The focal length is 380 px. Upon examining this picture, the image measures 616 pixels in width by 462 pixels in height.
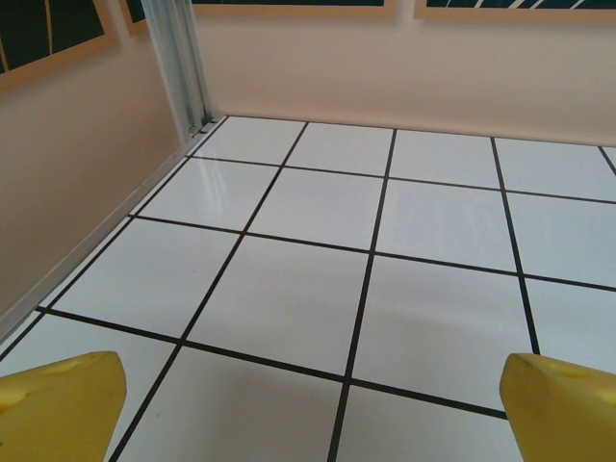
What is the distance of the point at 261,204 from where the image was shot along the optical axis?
0.326 metres

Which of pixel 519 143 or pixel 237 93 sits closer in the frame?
pixel 519 143

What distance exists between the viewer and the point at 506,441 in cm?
17.6

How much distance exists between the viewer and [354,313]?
0.236 meters

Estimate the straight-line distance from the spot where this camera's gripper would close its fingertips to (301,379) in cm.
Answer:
11.9

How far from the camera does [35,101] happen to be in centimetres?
30.1

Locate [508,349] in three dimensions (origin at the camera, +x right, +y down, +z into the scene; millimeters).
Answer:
(114, 65, 212)

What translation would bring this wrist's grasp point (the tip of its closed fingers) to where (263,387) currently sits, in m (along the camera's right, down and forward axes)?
(-0.024, 0.048, 0.108)

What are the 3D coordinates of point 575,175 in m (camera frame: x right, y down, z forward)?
(0.241, -0.052, 0.338)

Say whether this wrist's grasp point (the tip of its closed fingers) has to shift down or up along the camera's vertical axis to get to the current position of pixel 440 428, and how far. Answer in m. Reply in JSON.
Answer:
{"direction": "down", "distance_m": 0.060}

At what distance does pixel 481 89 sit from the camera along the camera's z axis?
40.5 cm

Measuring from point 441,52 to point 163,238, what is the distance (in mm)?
332

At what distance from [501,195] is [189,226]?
26.1cm

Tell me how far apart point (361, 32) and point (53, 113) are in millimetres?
306

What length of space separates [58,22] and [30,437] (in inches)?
14.35

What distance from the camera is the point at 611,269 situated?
0.253 m

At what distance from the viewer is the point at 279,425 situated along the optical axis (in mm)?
186

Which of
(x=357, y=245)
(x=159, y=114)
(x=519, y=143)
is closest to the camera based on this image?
(x=357, y=245)

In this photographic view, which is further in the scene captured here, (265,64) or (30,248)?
(265,64)

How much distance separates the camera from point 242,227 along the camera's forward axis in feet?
0.990

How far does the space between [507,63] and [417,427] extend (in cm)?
36.7

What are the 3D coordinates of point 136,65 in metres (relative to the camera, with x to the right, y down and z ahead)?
(-0.183, -0.180, 0.407)

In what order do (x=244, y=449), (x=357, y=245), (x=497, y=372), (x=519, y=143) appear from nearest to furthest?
1. (x=244, y=449)
2. (x=497, y=372)
3. (x=357, y=245)
4. (x=519, y=143)

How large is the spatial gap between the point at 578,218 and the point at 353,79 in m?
0.270

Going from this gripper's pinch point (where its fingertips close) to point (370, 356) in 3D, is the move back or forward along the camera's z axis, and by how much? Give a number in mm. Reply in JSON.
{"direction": "forward", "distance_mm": 119}

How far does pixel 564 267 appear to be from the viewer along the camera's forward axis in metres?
0.257
